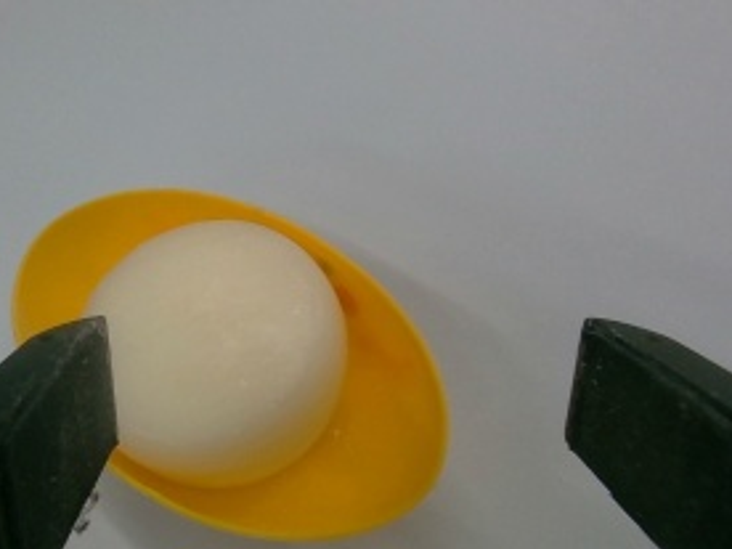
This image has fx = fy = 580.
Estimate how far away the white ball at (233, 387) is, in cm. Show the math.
Real size: about 6.5 cm
Opposite edges: (194, 224), (255, 479)
Size in the image = sqrt((255 - 194)^2 + (479 - 224)^2) = 262 px
Distance = focal length * real size / size in the image = 580 * 6.5 / 262 = 14.4 cm
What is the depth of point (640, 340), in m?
0.085
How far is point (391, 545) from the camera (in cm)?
16.0
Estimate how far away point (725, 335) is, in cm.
17.4
